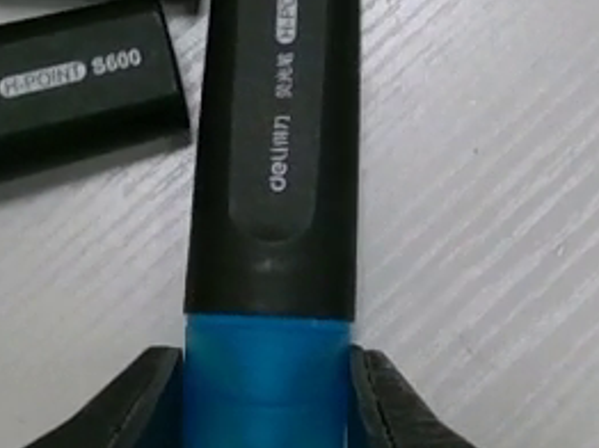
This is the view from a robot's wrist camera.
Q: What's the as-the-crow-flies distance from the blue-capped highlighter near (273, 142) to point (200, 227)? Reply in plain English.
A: A string stretched from the blue-capped highlighter near (273, 142) to point (200, 227) would measure 1.7 cm.
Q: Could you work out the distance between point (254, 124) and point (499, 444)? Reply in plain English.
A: Measured in 3D, the distance from point (254, 124) to point (499, 444) is 6.8 cm.
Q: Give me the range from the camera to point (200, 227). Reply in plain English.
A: In camera coordinates, point (200, 227) has a depth of 14.1 cm.
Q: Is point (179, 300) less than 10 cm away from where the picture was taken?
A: no
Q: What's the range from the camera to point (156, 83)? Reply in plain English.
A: Point (156, 83) is at a depth of 14.6 cm.
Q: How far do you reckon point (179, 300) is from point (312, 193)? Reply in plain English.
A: The actual distance between point (179, 300) and point (312, 193) is close to 3.2 cm.
